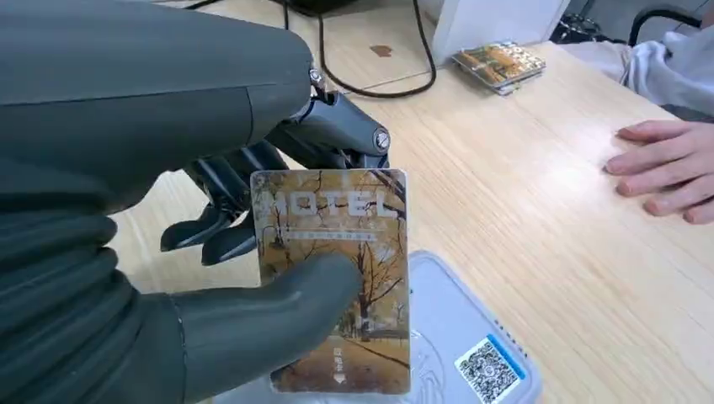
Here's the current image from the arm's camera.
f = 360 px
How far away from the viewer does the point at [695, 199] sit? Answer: Looks like 277 mm.
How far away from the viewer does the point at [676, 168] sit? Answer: Looks like 287 mm.
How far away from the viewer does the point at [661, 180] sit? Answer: Looks like 284 mm.
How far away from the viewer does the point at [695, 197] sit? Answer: Looks like 277 mm.
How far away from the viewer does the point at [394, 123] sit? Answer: Looks like 298 mm.
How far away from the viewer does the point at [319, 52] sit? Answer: Looks like 340 mm.
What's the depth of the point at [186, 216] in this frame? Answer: Depth: 219 mm.
